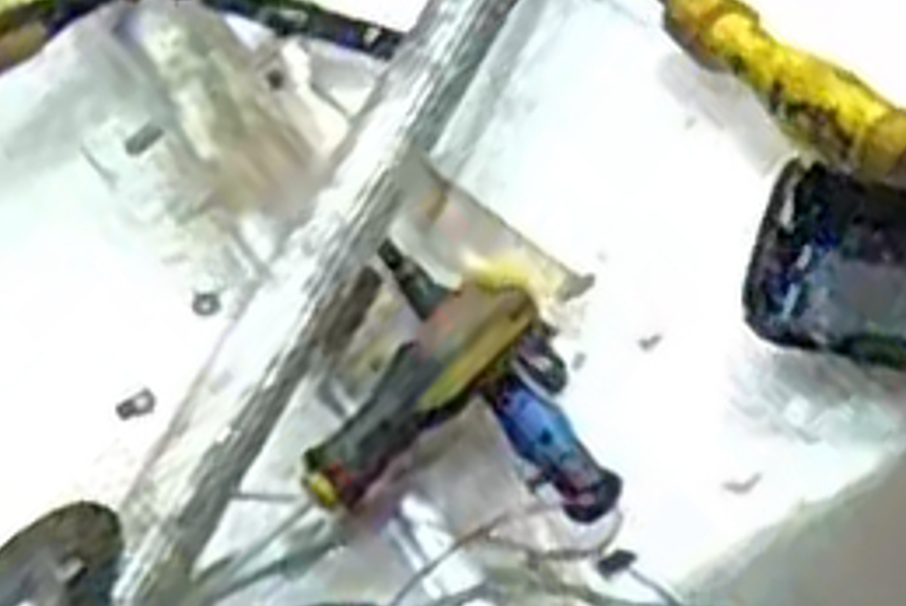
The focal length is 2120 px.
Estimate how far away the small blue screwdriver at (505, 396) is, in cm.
61.6
